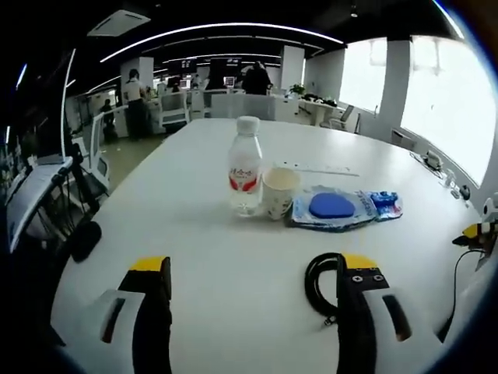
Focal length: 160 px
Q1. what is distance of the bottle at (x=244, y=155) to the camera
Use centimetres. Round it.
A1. 23 centimetres

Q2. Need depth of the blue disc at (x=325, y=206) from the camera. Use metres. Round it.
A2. 0.32 metres

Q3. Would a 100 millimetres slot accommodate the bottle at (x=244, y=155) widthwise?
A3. yes

